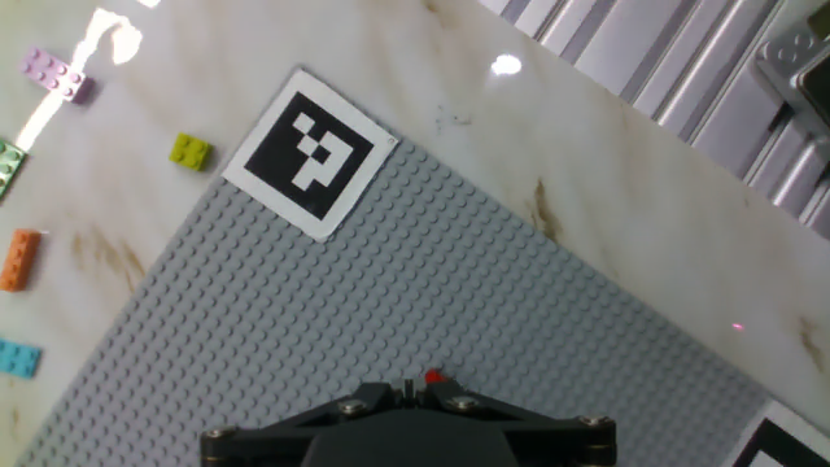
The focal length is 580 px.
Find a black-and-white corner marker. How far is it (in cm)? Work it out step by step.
Position in the image: (315, 148)
Opposite edges: (273, 209), (347, 102)
Span in pixels = √((347 - 273)² + (209 - 102)²) = 130 px
True span ≈ 6.9 cm
Depth = focal length × true span / span in pixels = 580 × 6.9 / 130 = 30.8 cm
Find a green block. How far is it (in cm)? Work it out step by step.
Position in the image: (191, 149)
Opposite edges: (173, 145), (206, 159)
Span in pixels = √((206 - 173)² + (159 - 145)²) = 36 px
True span ≈ 1.8 cm
Depth = focal length × true span / span in pixels = 580 × 1.8 / 36 = 29.0 cm
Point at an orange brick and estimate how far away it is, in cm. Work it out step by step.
Position in the image: (27, 238)
Opposite edges: (9, 291), (28, 230)
Span in pixels = √((28 - 9)² + (291 - 230)²) = 64 px
True span ≈ 3.2 cm
Depth = focal length × true span / span in pixels = 580 × 3.2 / 64 = 29.0 cm
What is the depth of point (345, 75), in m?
0.317
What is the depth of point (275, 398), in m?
0.311
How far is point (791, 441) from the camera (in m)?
0.325
